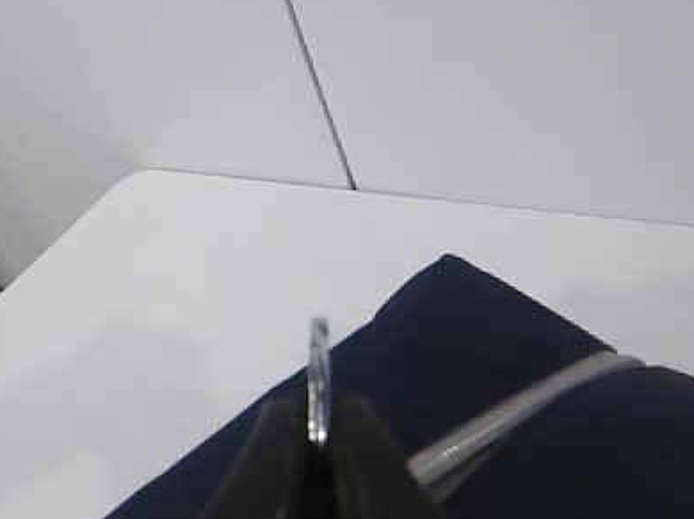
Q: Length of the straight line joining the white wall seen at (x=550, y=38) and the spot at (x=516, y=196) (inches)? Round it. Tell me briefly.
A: Just about 5 inches.
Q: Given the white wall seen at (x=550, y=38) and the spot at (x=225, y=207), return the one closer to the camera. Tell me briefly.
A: Closer: the white wall seen at (x=550, y=38)
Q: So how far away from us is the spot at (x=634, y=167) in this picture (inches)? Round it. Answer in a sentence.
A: The camera is 22 inches from the spot at (x=634, y=167).
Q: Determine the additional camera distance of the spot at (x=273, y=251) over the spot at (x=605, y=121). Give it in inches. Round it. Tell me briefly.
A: Something like 5 inches.
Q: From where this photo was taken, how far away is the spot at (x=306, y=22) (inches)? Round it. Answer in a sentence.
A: The depth is 24 inches.
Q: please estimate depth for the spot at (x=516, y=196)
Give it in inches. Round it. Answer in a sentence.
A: It's 25 inches away.
